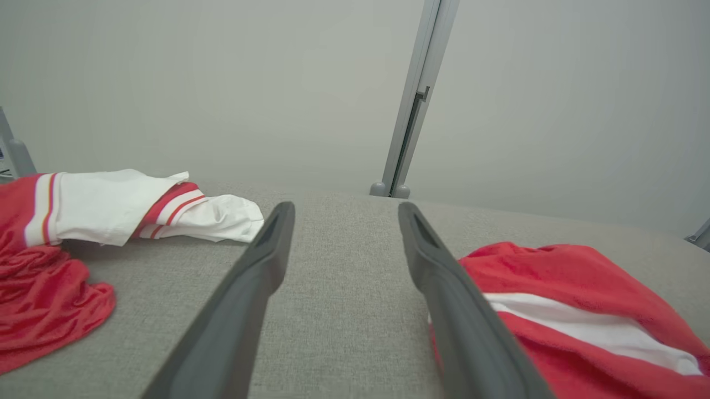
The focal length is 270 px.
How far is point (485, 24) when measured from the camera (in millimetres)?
568

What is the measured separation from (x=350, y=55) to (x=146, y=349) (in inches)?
23.36

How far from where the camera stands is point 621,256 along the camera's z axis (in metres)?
0.381

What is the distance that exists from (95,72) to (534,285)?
0.880 meters

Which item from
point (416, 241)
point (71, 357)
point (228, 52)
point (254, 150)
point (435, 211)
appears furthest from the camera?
point (254, 150)

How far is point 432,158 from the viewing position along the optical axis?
0.722 meters

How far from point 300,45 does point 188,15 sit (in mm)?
233

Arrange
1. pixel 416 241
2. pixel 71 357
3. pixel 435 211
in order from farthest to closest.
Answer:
pixel 435 211
pixel 71 357
pixel 416 241

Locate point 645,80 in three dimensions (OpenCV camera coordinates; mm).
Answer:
(713, -275, 621)

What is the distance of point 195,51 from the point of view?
57.5 centimetres

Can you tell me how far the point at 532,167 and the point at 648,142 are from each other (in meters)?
0.325

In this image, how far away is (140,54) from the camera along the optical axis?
0.572 metres

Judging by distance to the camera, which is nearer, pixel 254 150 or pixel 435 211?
pixel 435 211

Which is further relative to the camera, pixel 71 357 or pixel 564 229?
pixel 564 229

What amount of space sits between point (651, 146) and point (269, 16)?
3.391 ft

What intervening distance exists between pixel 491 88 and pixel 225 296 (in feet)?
2.373

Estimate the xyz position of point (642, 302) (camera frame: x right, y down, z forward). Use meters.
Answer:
(0.180, 0.069, 0.159)

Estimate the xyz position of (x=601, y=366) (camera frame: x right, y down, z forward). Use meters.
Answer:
(0.138, 0.097, 0.143)

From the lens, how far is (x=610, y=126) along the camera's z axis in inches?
26.79

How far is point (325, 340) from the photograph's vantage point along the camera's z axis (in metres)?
0.210

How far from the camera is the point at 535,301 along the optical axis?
17.0cm

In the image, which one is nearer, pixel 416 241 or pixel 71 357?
pixel 416 241

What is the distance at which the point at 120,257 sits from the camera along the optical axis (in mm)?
251
